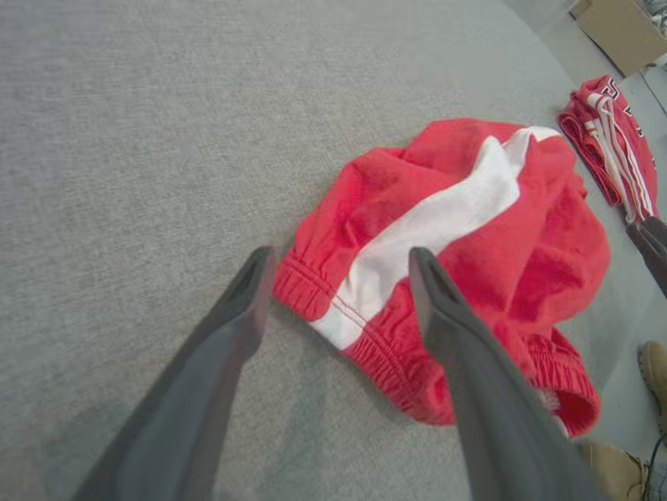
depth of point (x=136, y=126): 15.4 centimeters
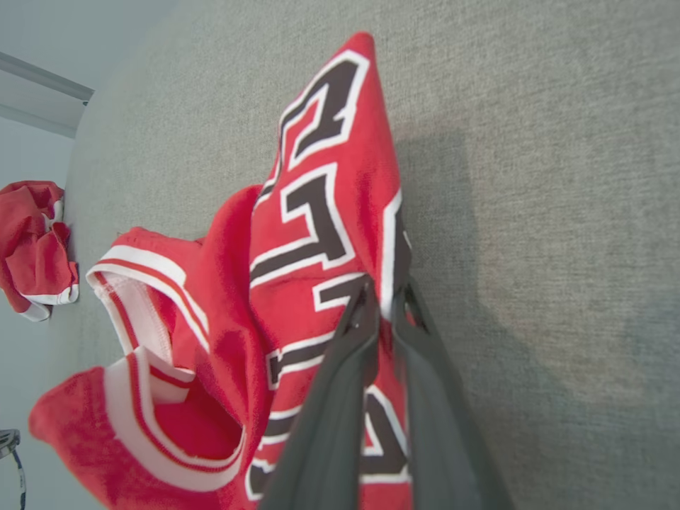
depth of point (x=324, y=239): 9.6 centimeters
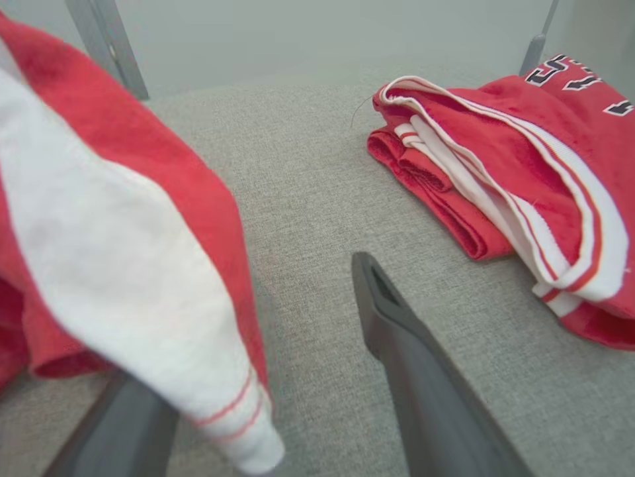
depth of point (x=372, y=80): 34.1 centimeters
